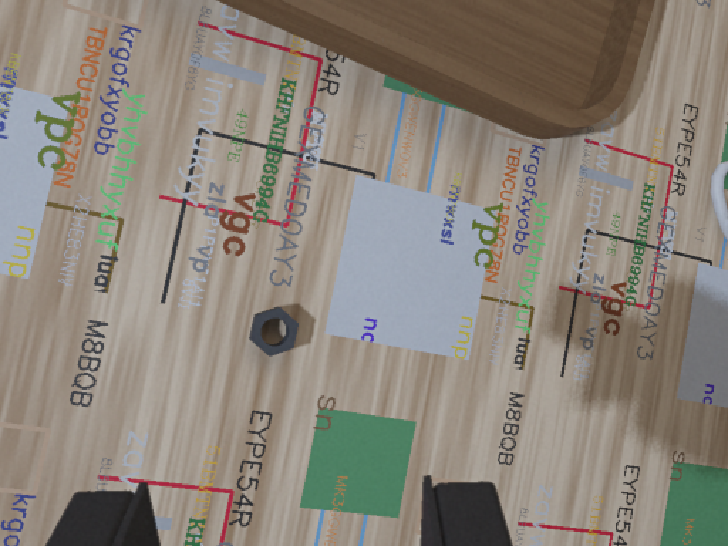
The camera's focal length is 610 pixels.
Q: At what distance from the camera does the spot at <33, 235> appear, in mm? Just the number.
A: 252
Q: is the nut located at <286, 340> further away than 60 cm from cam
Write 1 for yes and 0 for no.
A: 0
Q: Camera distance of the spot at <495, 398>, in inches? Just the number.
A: 12.1
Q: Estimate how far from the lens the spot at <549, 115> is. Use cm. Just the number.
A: 28.7
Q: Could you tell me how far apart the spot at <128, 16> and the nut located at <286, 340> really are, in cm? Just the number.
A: 15.6
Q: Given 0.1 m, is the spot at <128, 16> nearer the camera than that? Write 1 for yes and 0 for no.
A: 0
